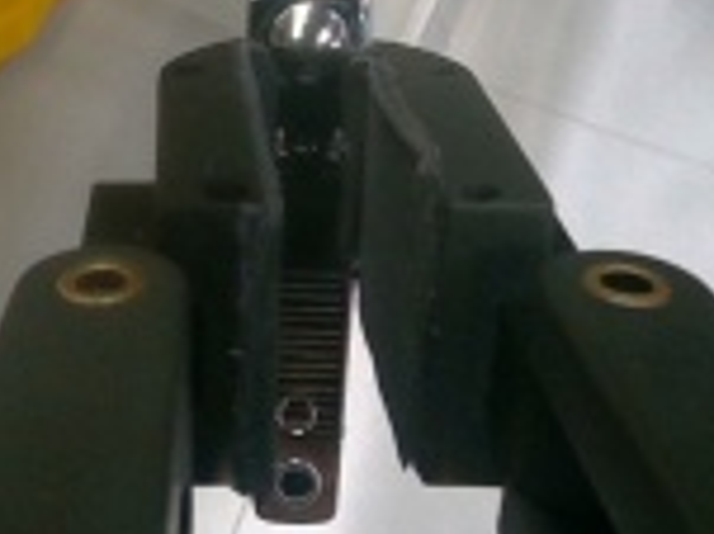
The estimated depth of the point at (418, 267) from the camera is 0.091 m.
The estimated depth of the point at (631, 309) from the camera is 0.080 m.
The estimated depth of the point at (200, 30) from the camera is 0.263 m.
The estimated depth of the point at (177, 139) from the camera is 0.095 m.
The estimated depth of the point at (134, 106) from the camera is 0.251 m.
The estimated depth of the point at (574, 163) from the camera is 0.264 m.
